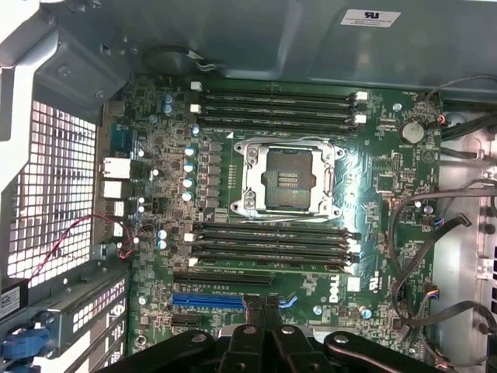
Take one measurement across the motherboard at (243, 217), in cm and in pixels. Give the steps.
True size: about 25.8 cm
Edges: (108, 212), (387, 224)
Apparent size = sqrt((387 - 108)^2 + (224 - 212)^2) = 279 px
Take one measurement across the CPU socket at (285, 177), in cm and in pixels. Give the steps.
True size: about 8.3 cm
Edges: (243, 177), (333, 178)
Apparent size = sqrt((333 - 243)^2 + (178 - 177)^2) = 90 px
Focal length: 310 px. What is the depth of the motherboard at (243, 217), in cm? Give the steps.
Depth = focal length * true size / apparent size = 310 * 25.8 / 279 = 28.7 cm
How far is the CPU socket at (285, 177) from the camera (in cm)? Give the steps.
Depth = focal length * true size / apparent size = 310 * 8.3 / 90 = 28.6 cm
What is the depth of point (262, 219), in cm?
28.6
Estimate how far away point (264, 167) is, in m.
0.28
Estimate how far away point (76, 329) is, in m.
0.20
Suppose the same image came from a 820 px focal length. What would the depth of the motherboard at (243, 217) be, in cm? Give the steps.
Depth = focal length * true size / apparent size = 820 * 25.8 / 279 = 75.8 cm
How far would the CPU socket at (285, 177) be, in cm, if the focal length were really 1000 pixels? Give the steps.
Depth = focal length * true size / apparent size = 1000 * 8.3 / 90 = 92.2 cm
